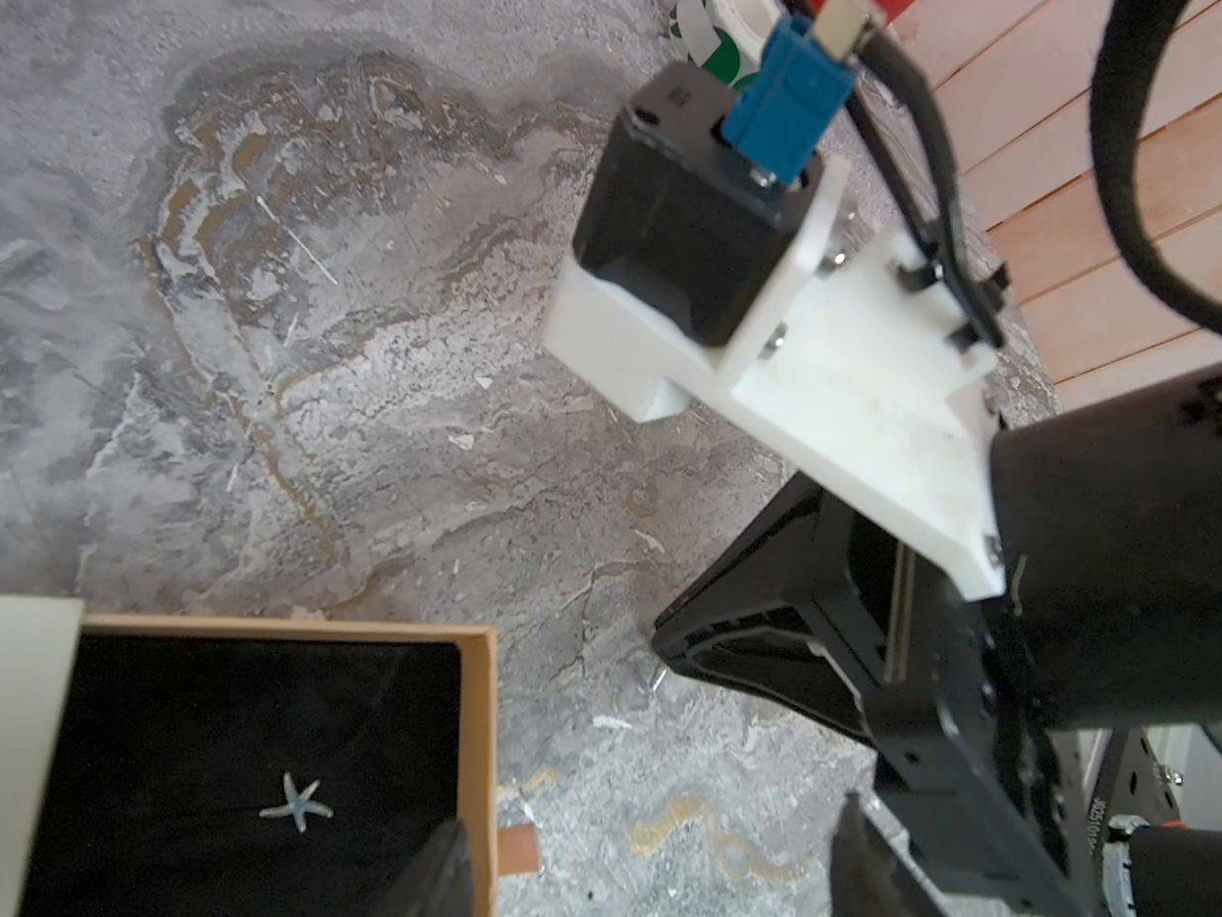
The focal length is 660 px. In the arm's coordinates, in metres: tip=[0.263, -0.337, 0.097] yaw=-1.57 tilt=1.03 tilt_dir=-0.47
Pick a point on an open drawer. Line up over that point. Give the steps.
Open drawer: pixel (479, 729)
Going straight down, the gripper lands at: (442, 812)
Error right in the image ~ -0.005 m (as if seen from straight overhead; perspective puts the point's pixel right of the landing spot)
Error up in the image ~ 0.016 m
Image right, in the arm's axes = (cos(yaw), sin(yaw)) = (cos(-1.57), sin(-1.57)) = (0.001, -1.000)
Image up, in the arm's axes = (-sin(yaw), cos(yaw)) = (1.000, 0.001)
Move = error right * image right + error up * image up = -0.005 * (0.001, -1.000) + 0.016 * (1.000, 0.001) = (0.016, 0.005) m
Goal = tip + move = (0.263, -0.337) + (0.016, 0.005) = (0.279, -0.332) m
Length of the move = sqrt(0.016**2 + 0.005**2) = 0.017 m
Already lined up (within 0.02 m)? 0.017 < 0.02, so yes
